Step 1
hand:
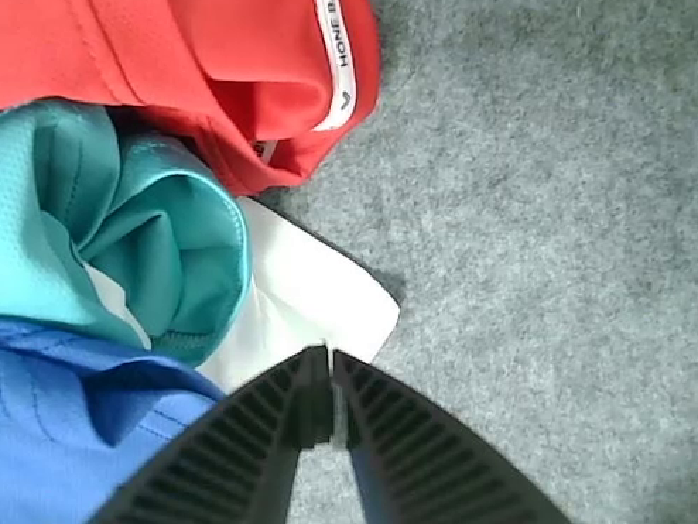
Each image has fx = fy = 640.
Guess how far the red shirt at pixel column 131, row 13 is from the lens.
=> 142 millimetres
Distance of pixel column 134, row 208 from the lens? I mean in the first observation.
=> 185 millimetres
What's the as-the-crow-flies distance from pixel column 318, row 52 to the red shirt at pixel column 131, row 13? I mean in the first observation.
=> 49 millimetres
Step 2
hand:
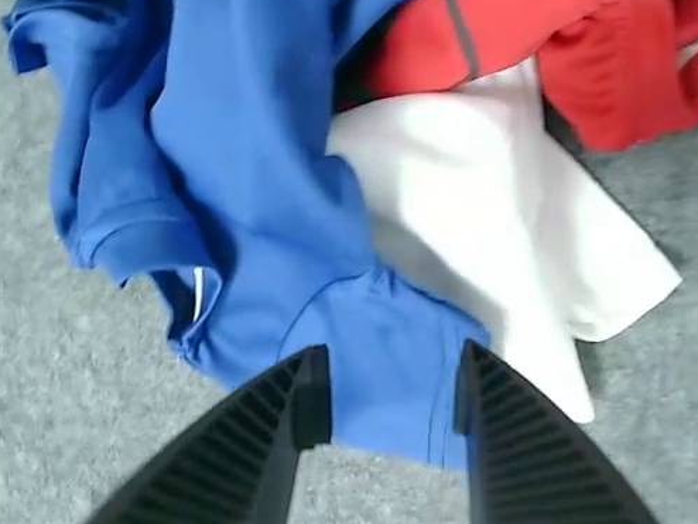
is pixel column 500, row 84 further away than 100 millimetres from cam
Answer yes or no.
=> Yes
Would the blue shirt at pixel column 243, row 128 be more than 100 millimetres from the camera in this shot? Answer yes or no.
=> Yes
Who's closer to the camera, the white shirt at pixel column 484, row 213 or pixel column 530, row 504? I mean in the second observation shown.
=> Pixel column 530, row 504
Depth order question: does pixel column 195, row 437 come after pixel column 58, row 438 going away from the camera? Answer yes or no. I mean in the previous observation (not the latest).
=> No
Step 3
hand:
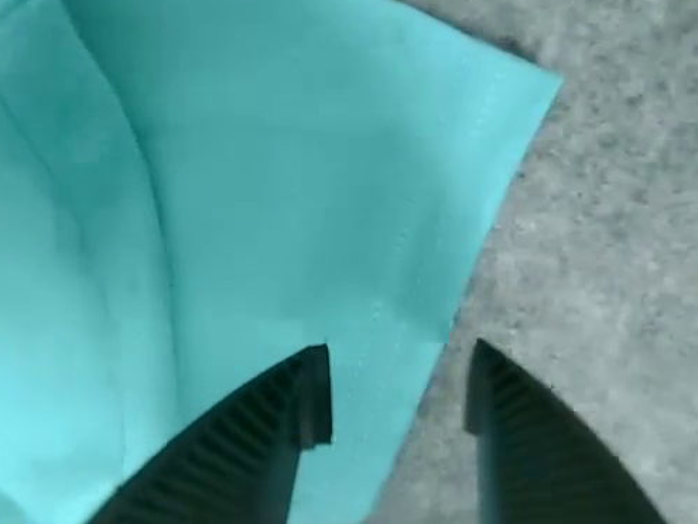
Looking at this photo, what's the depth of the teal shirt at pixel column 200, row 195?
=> 130 millimetres
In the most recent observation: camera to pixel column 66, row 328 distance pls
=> 128 millimetres
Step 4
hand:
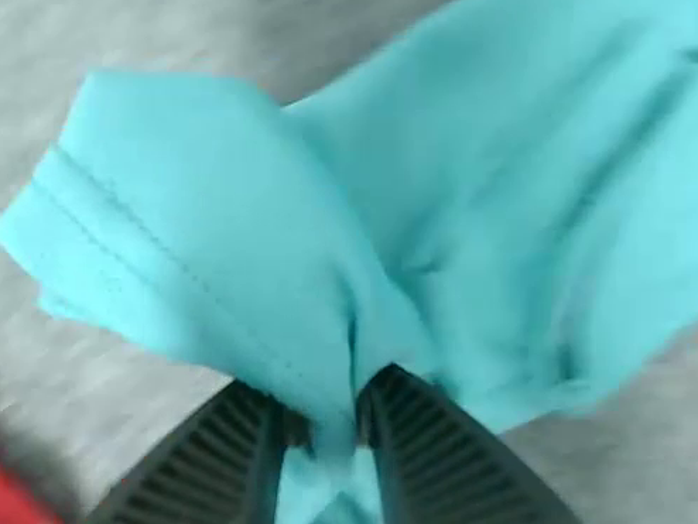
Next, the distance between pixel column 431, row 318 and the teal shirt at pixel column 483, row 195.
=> 43 millimetres
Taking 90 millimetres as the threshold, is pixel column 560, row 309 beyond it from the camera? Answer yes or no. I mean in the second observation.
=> Yes
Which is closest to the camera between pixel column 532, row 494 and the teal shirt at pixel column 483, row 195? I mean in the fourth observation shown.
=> Pixel column 532, row 494
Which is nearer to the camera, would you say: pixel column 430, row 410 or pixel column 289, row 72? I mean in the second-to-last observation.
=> Pixel column 289, row 72
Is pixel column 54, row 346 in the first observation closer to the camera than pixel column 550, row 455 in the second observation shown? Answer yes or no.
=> No
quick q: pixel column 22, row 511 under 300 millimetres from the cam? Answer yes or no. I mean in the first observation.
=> Yes
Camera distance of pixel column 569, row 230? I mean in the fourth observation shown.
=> 202 millimetres
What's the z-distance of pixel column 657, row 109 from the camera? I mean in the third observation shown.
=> 123 millimetres
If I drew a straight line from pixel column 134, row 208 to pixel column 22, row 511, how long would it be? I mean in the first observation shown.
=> 91 millimetres
